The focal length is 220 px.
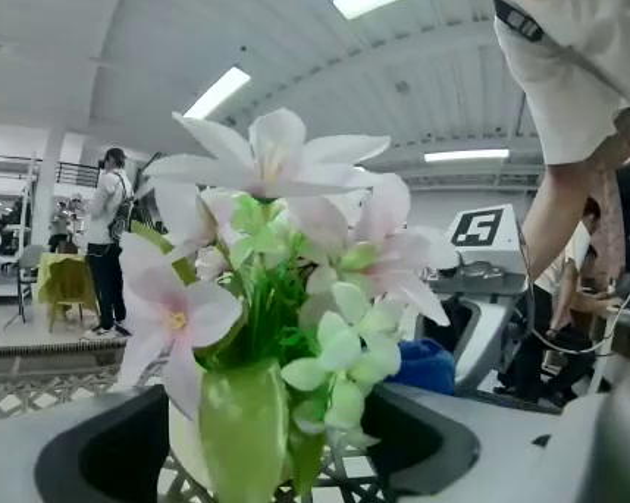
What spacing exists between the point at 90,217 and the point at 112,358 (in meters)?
1.91

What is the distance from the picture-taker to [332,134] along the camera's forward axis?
344.1 cm

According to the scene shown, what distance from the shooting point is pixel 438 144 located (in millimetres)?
3302

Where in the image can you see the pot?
(184, 442)

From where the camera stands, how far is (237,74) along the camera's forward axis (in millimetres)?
1670

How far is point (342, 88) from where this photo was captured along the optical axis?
242.0 centimetres

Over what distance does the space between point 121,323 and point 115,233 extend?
851 millimetres

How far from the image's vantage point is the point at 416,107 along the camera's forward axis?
2.64 m

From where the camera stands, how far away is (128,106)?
216.9 cm

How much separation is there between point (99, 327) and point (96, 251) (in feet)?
2.17

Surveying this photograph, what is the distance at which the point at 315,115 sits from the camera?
294.3cm

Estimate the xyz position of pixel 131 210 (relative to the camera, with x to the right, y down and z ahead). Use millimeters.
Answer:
(-1444, -378, 1407)

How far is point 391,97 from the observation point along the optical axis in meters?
2.52

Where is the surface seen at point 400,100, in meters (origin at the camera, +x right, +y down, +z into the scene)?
(1.116, -1.881, 2.551)
